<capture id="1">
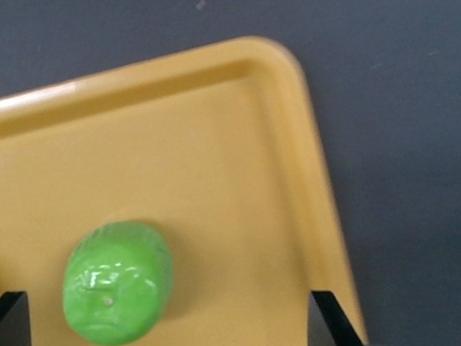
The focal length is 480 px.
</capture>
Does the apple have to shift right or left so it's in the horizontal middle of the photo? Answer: right
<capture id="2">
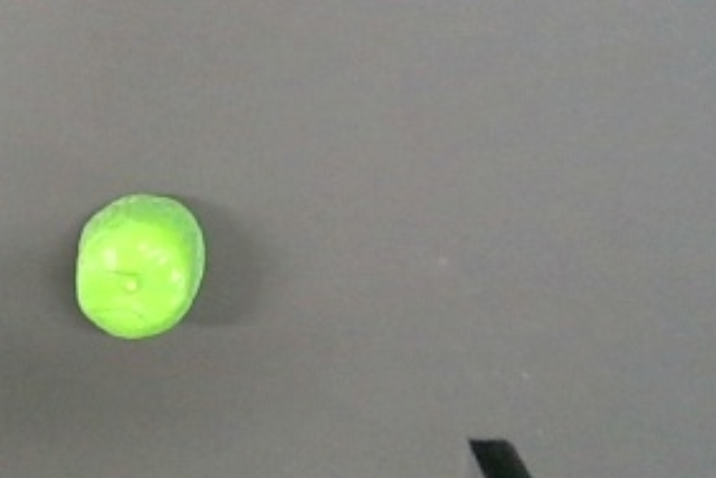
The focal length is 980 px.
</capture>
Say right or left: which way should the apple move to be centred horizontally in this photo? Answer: right
